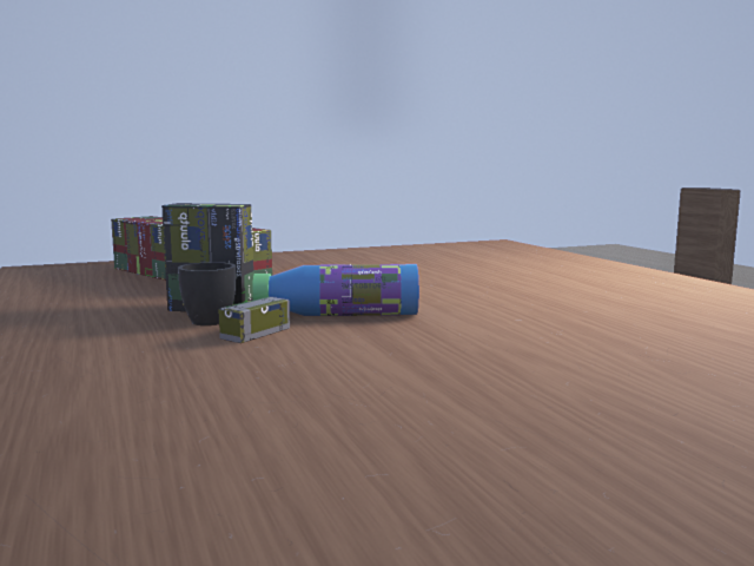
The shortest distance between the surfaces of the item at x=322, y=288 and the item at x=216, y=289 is 14 millimeters.
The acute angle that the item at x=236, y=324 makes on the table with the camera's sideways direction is 56°.
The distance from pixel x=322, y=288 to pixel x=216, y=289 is 86 millimeters.
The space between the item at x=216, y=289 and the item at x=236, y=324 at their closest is 27 millimeters.
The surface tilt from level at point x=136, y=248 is 90°.
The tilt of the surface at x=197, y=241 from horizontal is 90°.
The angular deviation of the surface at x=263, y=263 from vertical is 0°.
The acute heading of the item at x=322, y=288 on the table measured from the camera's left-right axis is 3°.
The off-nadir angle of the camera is 79°.
